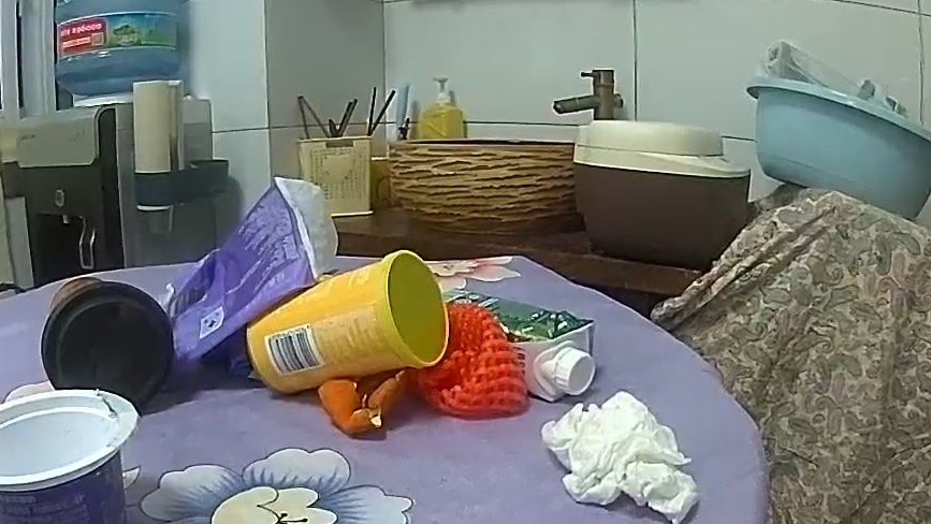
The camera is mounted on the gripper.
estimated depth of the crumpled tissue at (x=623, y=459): 12 in
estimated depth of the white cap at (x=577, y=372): 16 in
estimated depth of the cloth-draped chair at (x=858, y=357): 27 in
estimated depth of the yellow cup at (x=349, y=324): 15 in
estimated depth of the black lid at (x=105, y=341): 16 in
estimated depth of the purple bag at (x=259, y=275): 17 in
